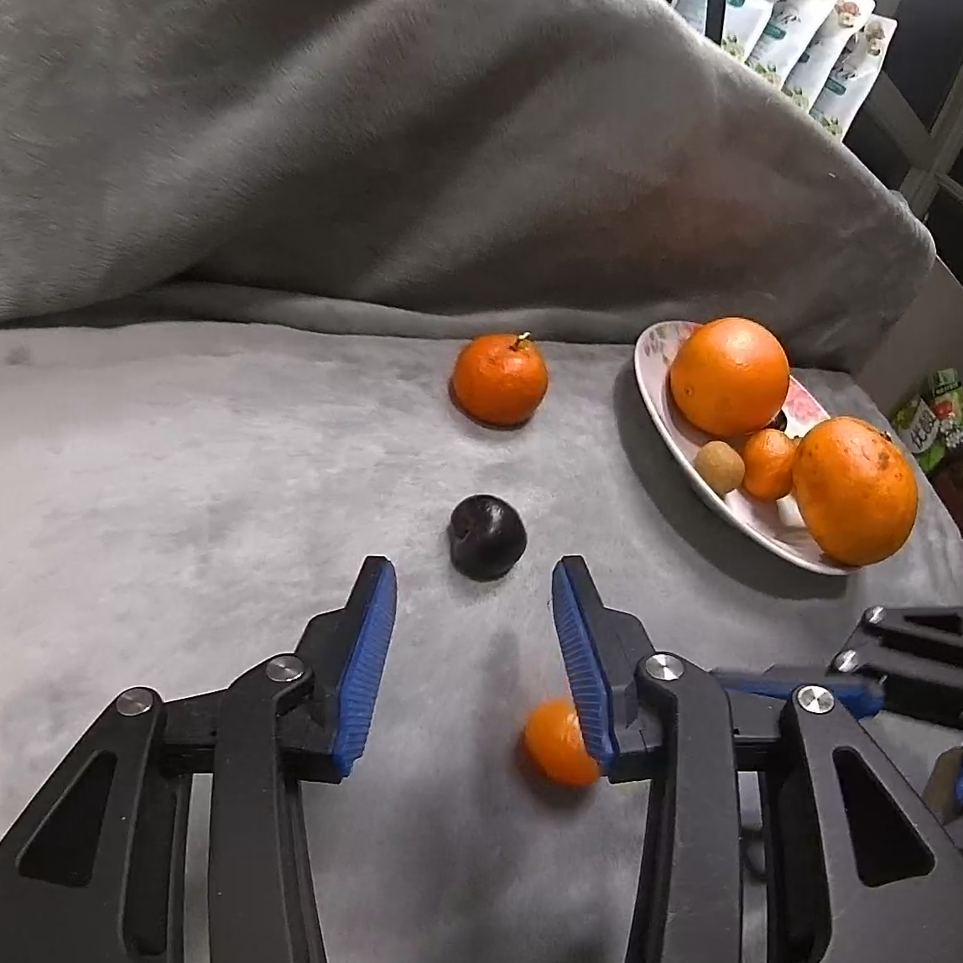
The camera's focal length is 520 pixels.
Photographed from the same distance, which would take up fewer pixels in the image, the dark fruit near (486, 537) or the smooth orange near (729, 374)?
The dark fruit.

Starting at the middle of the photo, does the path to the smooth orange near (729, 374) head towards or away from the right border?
Towards.

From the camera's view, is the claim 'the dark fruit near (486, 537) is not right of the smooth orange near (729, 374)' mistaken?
No.

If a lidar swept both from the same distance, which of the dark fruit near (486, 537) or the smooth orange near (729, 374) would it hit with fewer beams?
The dark fruit.

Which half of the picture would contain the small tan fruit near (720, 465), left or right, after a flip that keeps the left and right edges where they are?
Right.

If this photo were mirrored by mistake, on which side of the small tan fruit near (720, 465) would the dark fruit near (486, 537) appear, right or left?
Right.

